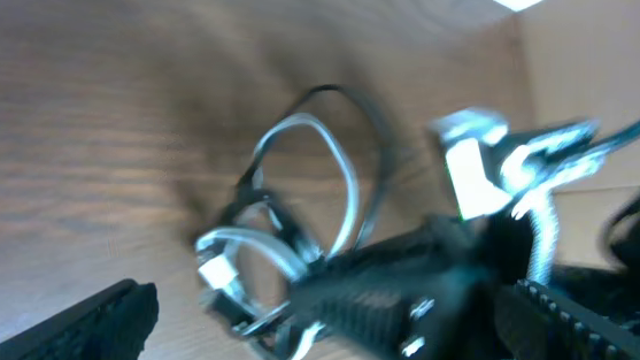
<question>Say whether the point at (545, 357) is located less than 6 inches from the camera that shot this. Answer yes or no.</question>
<answer>Yes.</answer>
<question>Report the depth value at the point at (244, 261). Use inches.</question>
<answer>Around 13.1 inches.</answer>
<question>Of the point at (475, 29) and the point at (12, 82), which is a longer way from the camera?</question>
<answer>The point at (475, 29).</answer>
<question>Do you think the point at (63, 100) or the point at (615, 33) is closer to the camera?</question>
<answer>The point at (63, 100).</answer>
<question>How far back from the lens is the point at (259, 102) in inches?</question>
<answer>Around 14.2 inches.</answer>
